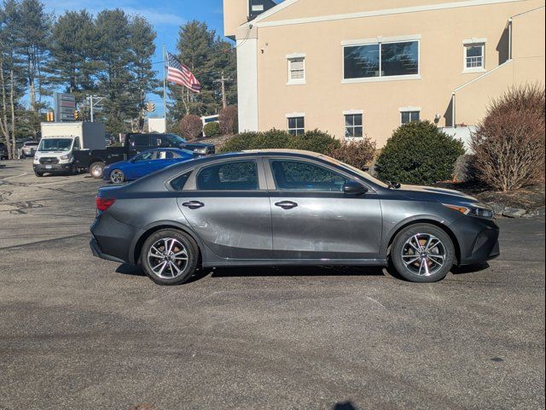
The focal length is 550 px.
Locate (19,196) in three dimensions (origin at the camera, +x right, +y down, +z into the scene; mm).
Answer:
(-9516, -336, 20750)

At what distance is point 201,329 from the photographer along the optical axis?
5164 mm

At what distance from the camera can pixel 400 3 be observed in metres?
26.7

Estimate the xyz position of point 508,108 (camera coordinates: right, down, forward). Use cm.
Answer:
(416, -172, 980)

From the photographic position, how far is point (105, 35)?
67.4 meters

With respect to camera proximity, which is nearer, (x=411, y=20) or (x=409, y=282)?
(x=409, y=282)

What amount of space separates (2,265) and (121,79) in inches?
2694

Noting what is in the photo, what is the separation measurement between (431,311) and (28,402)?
366 cm

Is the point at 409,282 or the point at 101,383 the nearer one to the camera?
the point at 101,383

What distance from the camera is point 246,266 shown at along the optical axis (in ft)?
22.3

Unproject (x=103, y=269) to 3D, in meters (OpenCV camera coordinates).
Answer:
(-2.37, 0.90, 7.76)

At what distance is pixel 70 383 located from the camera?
13.5ft

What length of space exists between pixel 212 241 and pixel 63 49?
6902 cm

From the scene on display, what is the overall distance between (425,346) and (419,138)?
11482 millimetres

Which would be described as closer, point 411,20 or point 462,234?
point 462,234

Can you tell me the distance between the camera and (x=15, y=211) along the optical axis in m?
16.1

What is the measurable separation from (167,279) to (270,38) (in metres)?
24.5

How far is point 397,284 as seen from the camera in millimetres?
6523

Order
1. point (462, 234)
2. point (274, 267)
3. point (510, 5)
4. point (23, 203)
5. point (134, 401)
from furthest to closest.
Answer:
point (510, 5)
point (23, 203)
point (274, 267)
point (462, 234)
point (134, 401)

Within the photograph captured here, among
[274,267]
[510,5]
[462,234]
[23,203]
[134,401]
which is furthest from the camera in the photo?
[510,5]

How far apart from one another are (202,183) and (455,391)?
4.07 metres

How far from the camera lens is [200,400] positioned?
12.5 feet

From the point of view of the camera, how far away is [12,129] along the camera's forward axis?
213 ft
